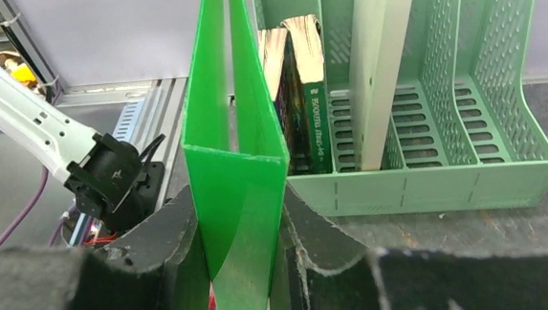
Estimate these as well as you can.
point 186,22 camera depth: 694 millimetres.
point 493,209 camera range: 541 millimetres.
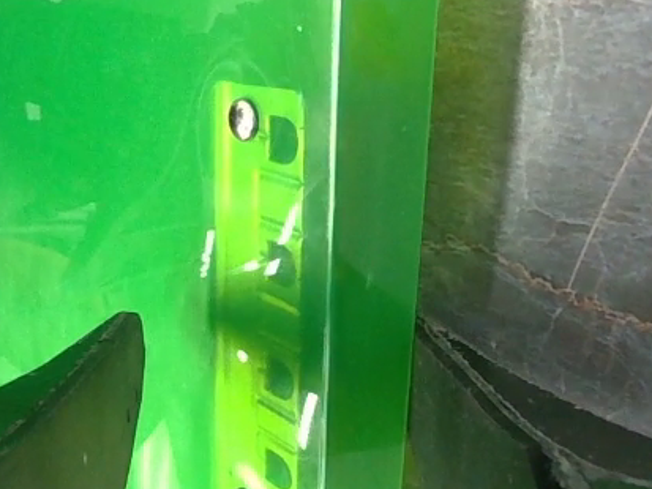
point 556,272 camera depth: 133 millimetres.
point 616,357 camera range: 131 millimetres.
